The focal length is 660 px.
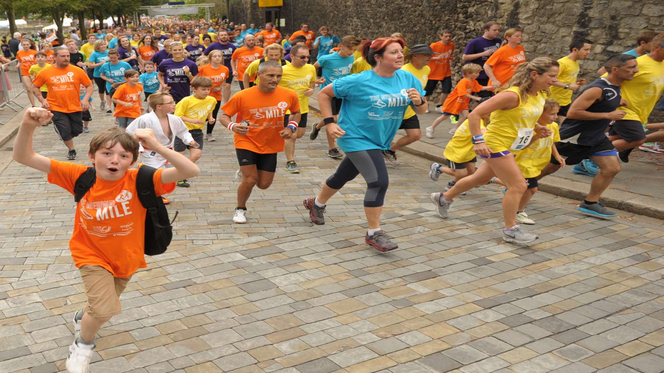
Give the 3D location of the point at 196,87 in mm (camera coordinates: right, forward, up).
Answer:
(-1867, 9070, 1370)

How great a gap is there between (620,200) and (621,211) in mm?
126

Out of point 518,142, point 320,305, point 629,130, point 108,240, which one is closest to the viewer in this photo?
point 108,240

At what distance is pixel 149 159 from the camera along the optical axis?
736cm

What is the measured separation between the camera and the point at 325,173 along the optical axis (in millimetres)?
9344

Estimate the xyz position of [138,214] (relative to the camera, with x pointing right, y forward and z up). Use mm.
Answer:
(-1150, 3900, -170)

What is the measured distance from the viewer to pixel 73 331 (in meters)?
4.44

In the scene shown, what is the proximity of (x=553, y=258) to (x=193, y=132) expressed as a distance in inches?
205

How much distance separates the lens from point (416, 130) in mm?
9062

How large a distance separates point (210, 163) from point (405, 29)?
952 centimetres

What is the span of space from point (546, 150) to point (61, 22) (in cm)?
4466

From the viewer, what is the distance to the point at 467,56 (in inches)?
490

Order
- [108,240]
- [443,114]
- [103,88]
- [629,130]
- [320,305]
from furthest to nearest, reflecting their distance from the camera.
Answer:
[103,88] > [443,114] > [629,130] > [320,305] > [108,240]

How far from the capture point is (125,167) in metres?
3.73

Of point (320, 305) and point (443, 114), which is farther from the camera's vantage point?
point (443, 114)

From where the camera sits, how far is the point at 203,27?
90.2 ft

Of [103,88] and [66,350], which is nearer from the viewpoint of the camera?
[66,350]

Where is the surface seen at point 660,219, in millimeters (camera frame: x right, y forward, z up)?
(3657, 7309, -372)

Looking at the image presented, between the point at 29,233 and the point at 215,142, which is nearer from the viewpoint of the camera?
the point at 29,233

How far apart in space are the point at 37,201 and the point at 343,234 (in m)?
3.76

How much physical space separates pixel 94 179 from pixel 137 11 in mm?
72667

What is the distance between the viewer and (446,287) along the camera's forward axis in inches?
207

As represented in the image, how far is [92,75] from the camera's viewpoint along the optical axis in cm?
1672
